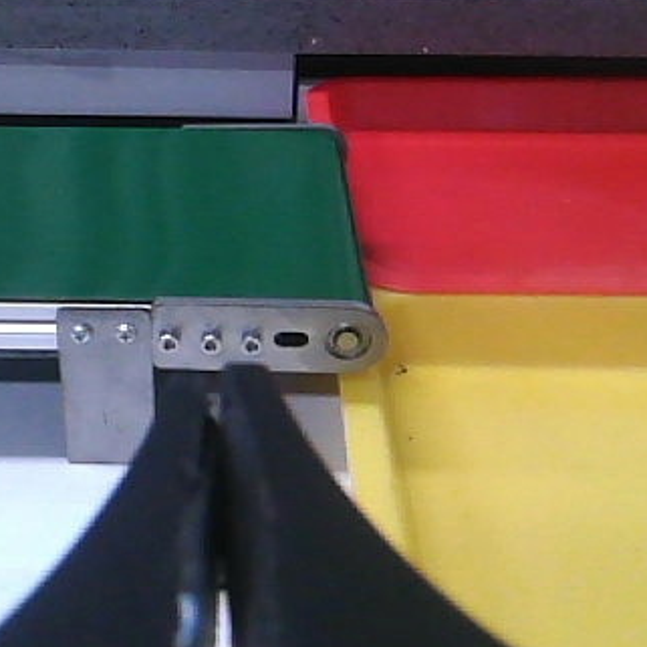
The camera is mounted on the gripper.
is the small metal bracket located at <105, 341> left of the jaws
Yes
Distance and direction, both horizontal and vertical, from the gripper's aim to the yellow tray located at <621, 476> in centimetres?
Right by 14.3 cm and down by 15.5 cm
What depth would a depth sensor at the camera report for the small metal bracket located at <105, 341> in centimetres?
34.6 cm
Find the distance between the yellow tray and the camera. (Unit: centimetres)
35.8 cm
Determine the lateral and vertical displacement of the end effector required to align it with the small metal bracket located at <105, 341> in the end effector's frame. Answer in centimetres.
Left by 4.1 cm and down by 10.4 cm
